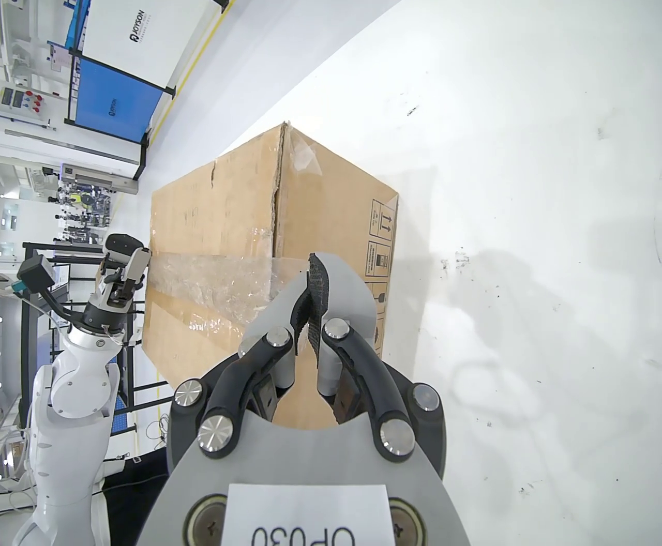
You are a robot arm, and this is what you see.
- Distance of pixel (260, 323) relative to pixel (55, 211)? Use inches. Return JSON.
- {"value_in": 224.9}
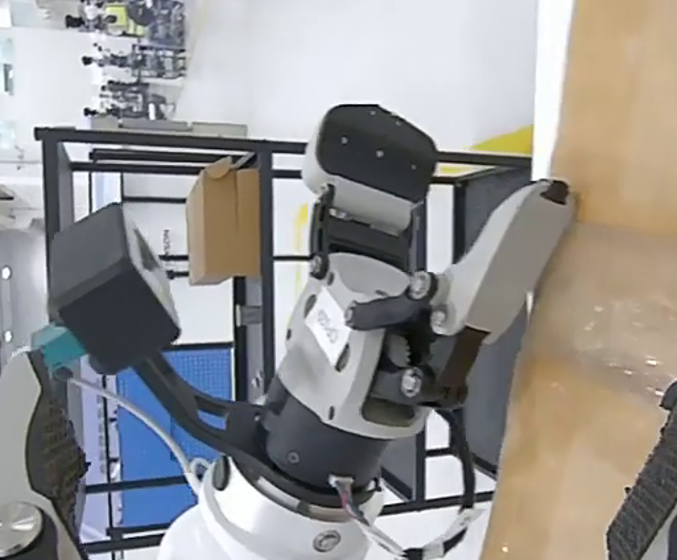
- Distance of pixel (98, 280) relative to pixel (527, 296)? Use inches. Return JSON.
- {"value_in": 5.0}
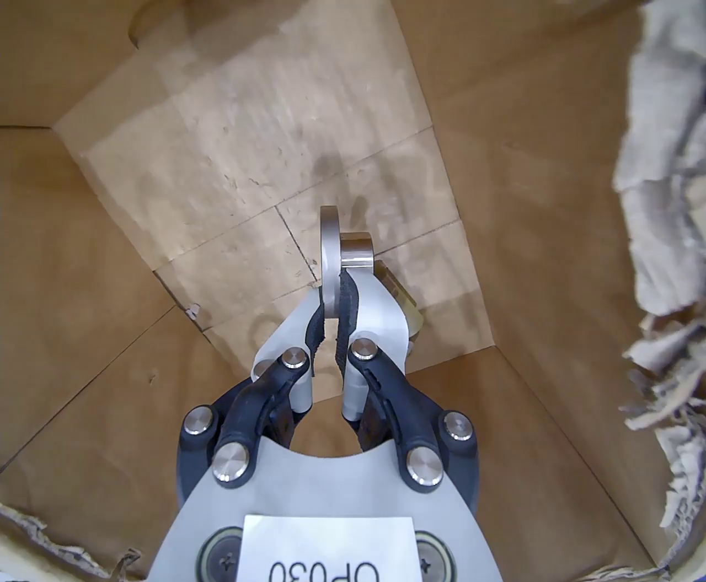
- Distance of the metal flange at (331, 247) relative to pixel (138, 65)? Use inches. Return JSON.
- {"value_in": 6.1}
